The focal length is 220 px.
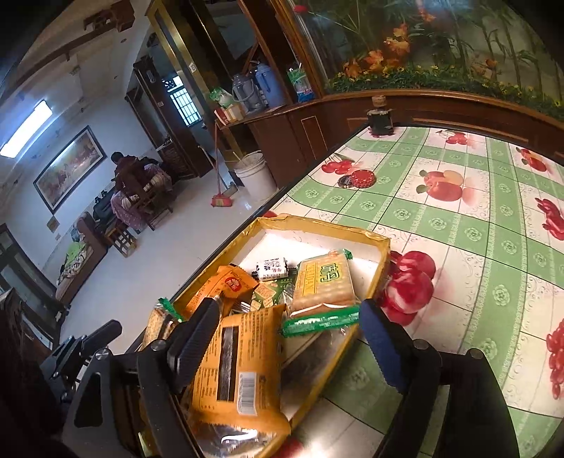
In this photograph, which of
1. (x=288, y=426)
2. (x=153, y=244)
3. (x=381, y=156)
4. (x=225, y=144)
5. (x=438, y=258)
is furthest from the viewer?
(x=153, y=244)

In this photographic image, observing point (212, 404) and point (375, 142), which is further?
point (375, 142)

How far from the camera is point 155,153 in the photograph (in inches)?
148.51

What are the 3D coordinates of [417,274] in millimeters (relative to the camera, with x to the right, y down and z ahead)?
(129, 31, 187)

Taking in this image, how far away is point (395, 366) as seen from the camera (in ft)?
0.216

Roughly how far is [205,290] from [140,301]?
78.52 inches

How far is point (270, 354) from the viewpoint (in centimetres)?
12.9

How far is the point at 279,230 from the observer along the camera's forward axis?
286 millimetres

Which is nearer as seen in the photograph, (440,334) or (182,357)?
(182,357)

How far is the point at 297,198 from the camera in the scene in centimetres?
34.5

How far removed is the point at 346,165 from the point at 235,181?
2248mm

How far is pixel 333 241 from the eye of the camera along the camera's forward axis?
9.05 inches

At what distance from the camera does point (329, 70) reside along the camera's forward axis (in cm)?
100.3

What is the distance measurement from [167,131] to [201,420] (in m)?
3.917

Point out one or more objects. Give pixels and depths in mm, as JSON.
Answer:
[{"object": "orange packet", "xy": [240, 366], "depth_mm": 128}, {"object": "dark tin", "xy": [346, 181], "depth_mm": 336}, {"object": "small white candy", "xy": [271, 270], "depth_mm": 233}, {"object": "green-ended cracker packet", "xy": [324, 285], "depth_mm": 166}, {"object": "dark jar", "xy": [380, 122], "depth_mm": 408}, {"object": "tray", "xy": [353, 233], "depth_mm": 201}]

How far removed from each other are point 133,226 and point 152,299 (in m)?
1.737

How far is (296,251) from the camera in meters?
0.266

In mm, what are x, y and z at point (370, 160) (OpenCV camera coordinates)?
(153, -154, 363)
